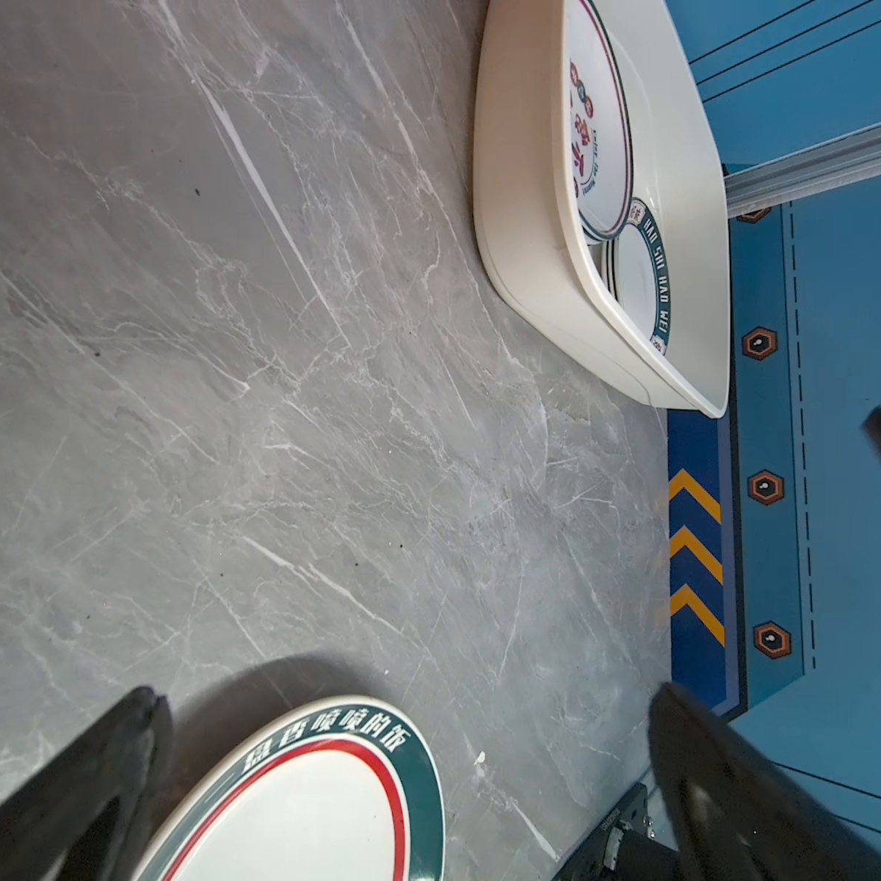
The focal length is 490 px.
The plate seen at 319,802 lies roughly 0.205 m from the fingertips.
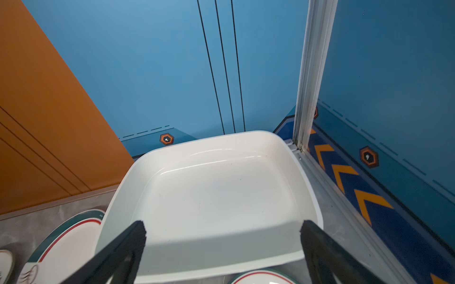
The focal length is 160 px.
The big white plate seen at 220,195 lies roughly 0.371 m from the fingertips.
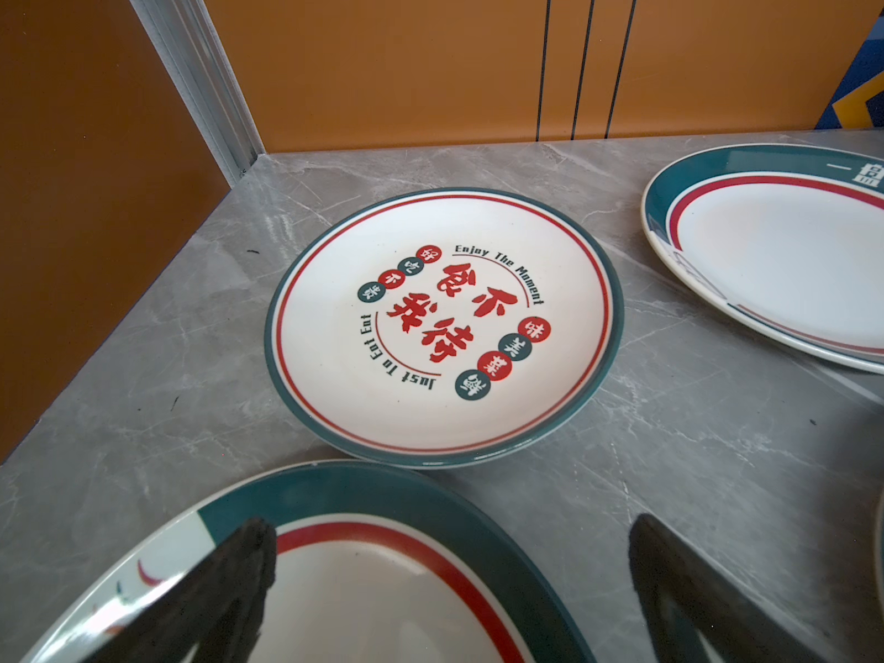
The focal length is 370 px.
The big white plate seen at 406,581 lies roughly 0.064 m from the fingertips.
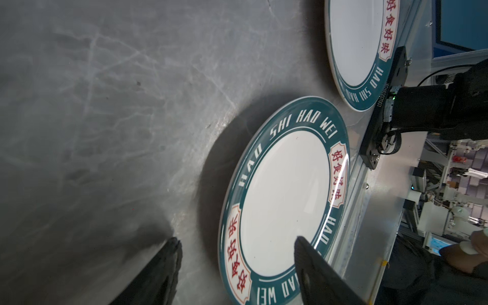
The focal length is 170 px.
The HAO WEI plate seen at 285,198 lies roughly 0.082 m from the fingertips.
